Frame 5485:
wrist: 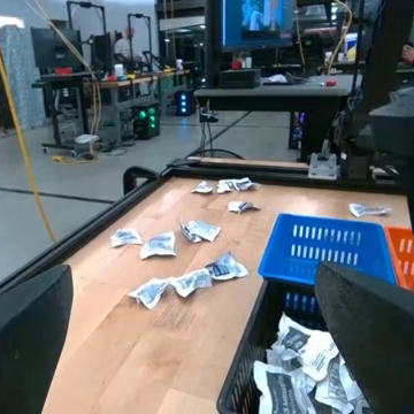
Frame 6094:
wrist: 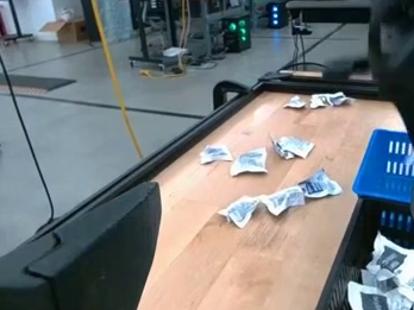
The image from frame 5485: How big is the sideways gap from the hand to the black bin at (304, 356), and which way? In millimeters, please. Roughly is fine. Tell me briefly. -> Approximately 100 millimeters to the right.
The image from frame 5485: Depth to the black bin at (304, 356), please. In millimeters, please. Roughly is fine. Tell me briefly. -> Approximately 280 millimeters.
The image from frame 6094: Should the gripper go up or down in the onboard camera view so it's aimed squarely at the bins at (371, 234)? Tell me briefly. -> Down in the wrist-cam view.
